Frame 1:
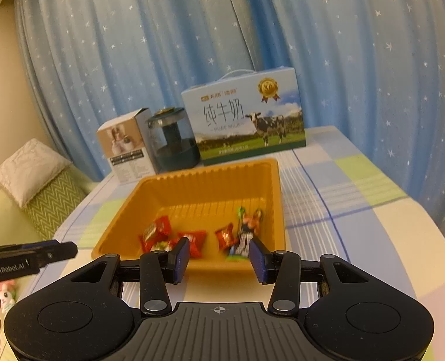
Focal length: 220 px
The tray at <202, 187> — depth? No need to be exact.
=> The depth is 405 millimeters.
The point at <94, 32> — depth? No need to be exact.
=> It's 723 millimeters away.
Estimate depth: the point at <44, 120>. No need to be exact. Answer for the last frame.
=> Around 1161 millimeters.
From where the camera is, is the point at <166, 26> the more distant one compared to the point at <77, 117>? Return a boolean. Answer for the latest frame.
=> false
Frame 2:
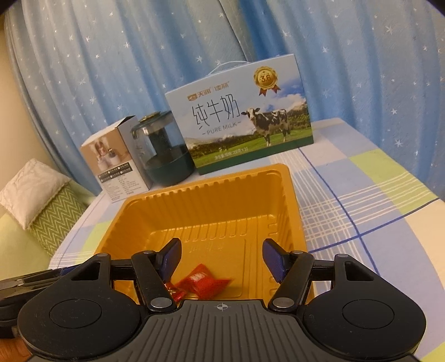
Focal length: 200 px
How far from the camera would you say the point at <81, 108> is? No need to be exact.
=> 890 millimeters.
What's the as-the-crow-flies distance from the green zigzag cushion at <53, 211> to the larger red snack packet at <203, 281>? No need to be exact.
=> I get 1144 millimeters.
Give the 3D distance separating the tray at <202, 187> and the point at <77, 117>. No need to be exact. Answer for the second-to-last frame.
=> It comes to 1130 millimeters.
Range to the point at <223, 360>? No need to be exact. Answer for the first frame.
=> I'd estimate 36 millimeters.
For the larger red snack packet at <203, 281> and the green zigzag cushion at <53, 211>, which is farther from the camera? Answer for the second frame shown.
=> the green zigzag cushion
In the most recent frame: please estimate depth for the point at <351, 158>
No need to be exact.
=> The point at <351, 158> sits about 332 millimeters away.
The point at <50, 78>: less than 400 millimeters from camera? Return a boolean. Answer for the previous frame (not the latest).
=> false
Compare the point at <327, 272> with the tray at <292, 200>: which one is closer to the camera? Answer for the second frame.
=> The point at <327, 272> sits closer.
